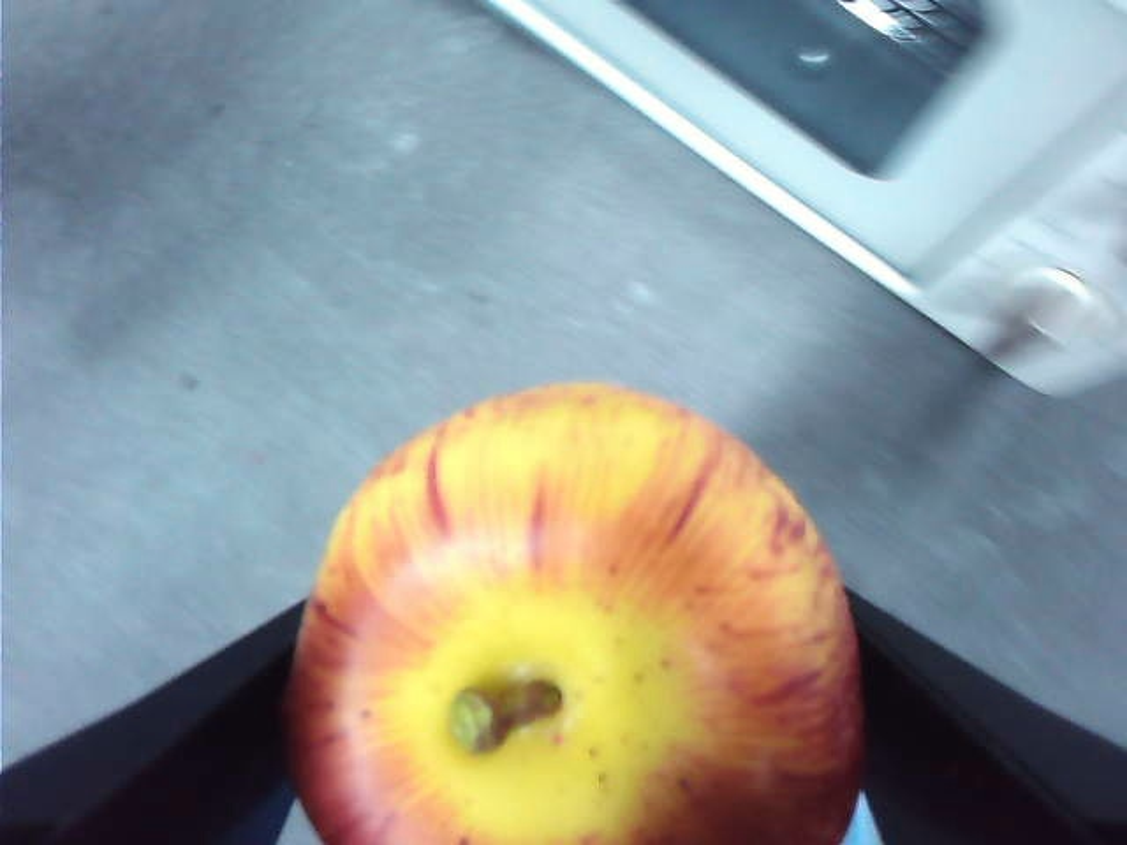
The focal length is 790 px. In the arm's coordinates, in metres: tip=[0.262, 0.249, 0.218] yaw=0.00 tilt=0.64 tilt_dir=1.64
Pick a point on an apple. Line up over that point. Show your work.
Apple: at (573, 625)
Spot straight below the gripper: (583, 610)
Gap right in the picture: about 0.000 m
Gap up in the picture: about -0.003 m
Picture right, in the arm's axes = (cos(yaw), sin(yaw)) = (cos(0.00), sin(0.00)) = (1.000, 0.000)
Picture up, in the arm's axes = (-sin(yaw), cos(yaw)) = (0.000, 1.000)
Move = gap right * picture right + gap up * picture up = 0.000 * (1.000, 0.000) + (-0.003) * (0.000, 1.000) = (0.000, -0.003) m
Target = tip + move = (0.262, 0.249) + (0.000, -0.003) = (0.262, 0.246) m
Distance to move = sqrt(0.000^2 + (-0.003)^2) = 0.003 m
Lined up already (within 0.02 m)? 0.003 < 0.02, so yes
